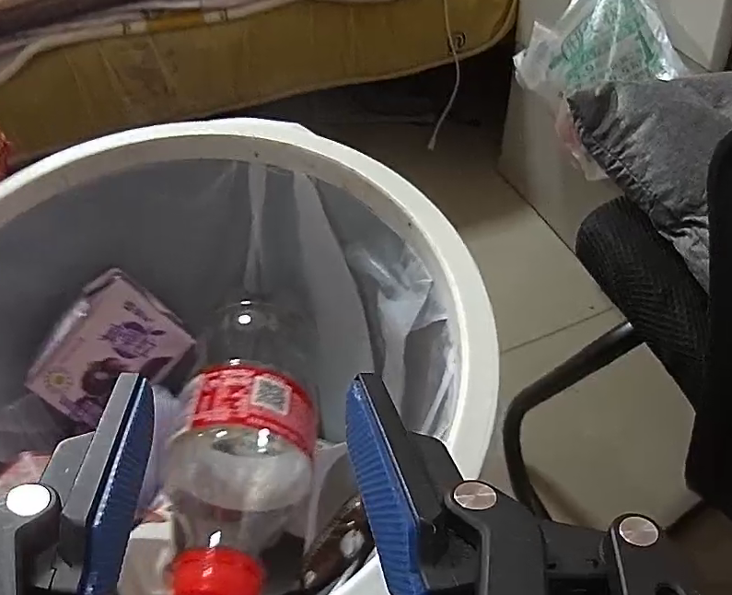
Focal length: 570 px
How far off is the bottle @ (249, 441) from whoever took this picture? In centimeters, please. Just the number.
19.5
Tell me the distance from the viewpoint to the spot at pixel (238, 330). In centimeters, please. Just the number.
27.0
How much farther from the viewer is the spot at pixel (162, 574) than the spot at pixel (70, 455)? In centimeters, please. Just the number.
10.2
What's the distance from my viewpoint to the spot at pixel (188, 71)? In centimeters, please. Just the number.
69.9
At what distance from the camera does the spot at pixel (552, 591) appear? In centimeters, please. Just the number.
7.4
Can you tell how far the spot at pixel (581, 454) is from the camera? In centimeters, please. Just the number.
70.2
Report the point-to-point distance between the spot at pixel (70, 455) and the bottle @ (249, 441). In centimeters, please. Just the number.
11.4
